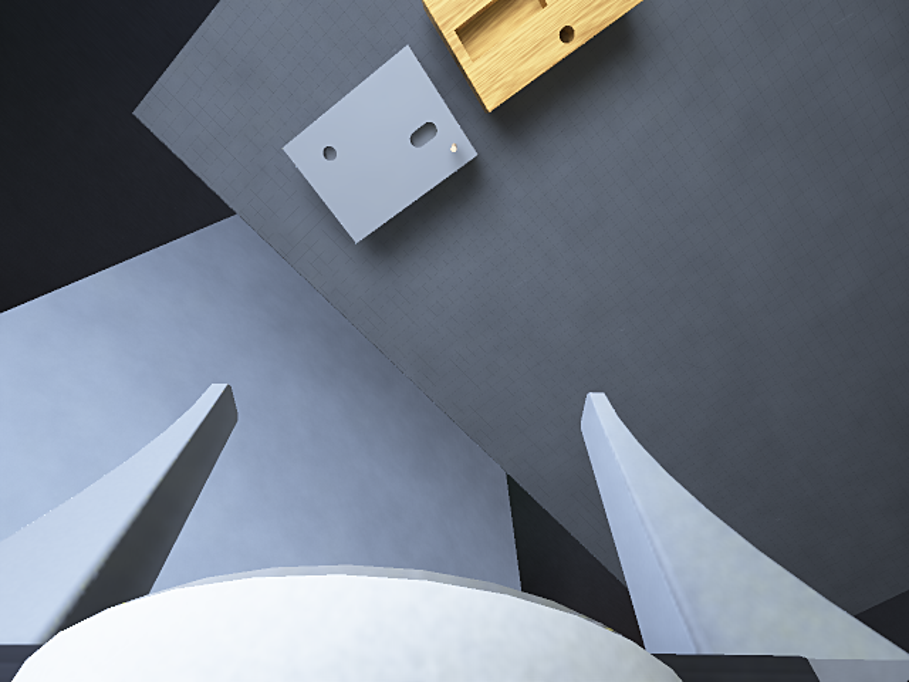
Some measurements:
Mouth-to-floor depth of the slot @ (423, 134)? 12 millimetres.
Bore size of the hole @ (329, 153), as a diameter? 12 millimetres.
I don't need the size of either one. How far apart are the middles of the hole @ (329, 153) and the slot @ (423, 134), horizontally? 81 millimetres.
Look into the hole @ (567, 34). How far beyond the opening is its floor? 22 millimetres.
